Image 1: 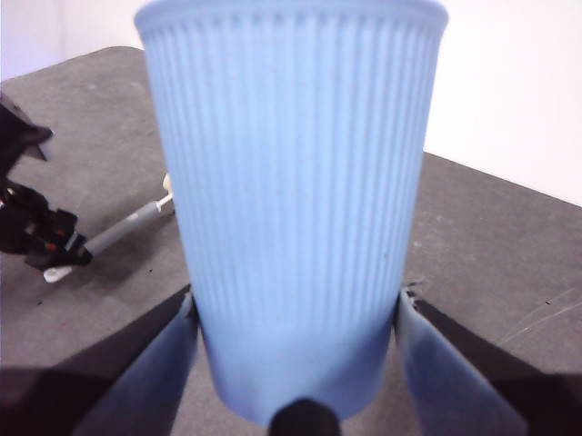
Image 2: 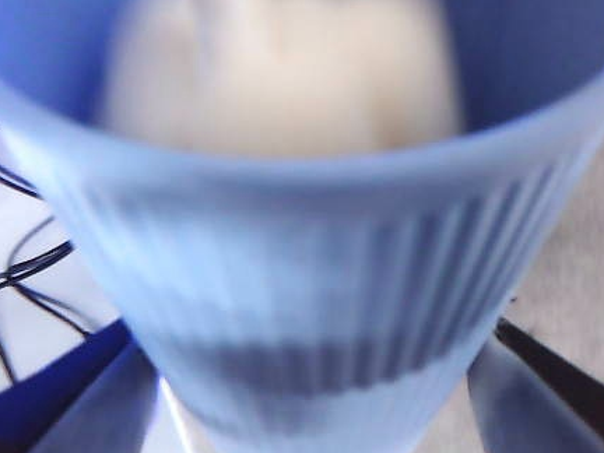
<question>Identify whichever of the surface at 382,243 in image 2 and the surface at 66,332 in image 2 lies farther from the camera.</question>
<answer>I'd go with the surface at 66,332 in image 2.</answer>
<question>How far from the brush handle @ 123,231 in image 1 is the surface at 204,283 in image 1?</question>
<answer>About 49.5 centimeters, straight-line.</answer>
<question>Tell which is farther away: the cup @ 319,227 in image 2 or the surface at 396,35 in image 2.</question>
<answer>The surface at 396,35 in image 2, by depth.</answer>
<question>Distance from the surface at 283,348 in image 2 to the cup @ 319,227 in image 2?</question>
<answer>It comes to 2.5 centimeters.</answer>
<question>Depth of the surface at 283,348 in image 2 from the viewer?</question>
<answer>Its depth is about 7.9 centimeters.</answer>
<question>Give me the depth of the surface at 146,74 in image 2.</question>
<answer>Depth: 10.3 centimeters.</answer>
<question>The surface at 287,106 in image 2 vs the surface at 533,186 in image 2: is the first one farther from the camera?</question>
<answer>yes</answer>
